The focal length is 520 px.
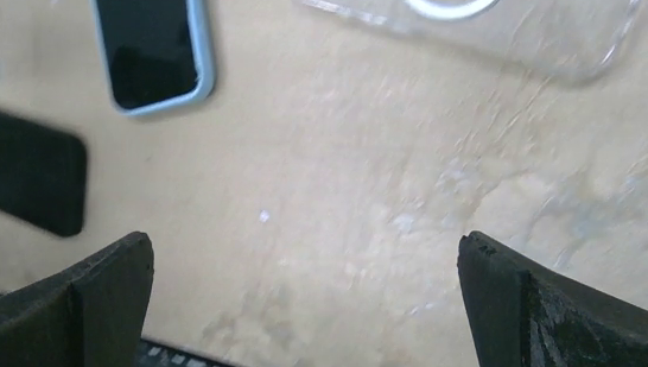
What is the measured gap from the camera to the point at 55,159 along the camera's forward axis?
0.36 metres

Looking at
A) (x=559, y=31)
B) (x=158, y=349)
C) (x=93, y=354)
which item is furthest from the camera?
(x=158, y=349)

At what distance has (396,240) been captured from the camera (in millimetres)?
258

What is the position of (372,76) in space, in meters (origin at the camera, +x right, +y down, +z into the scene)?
(0.023, -0.052, 0.252)

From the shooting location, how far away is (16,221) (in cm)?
39.2

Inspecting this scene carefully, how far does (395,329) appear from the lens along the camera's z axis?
265 millimetres

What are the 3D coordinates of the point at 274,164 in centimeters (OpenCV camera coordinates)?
(-2.7, -1.0, 28.3)

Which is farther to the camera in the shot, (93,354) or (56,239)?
(56,239)

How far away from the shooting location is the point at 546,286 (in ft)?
0.33

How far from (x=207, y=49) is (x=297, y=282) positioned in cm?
13.8

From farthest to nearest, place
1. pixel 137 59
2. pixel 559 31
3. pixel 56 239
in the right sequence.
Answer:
pixel 56 239 → pixel 137 59 → pixel 559 31

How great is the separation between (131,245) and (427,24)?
168 mm

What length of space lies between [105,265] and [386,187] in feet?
0.54

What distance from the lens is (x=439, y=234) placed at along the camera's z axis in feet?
0.81

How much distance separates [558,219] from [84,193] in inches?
11.67

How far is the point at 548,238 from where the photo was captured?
227 mm

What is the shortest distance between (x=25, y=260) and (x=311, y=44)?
0.29 metres

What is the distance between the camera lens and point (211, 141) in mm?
299

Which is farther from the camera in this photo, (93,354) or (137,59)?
(137,59)

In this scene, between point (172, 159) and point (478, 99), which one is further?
point (172, 159)

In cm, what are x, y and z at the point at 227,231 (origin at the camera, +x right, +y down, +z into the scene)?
(-5.7, 2.8, 30.3)

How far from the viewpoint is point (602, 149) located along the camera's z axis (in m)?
0.21

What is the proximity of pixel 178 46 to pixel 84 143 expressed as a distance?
114 millimetres
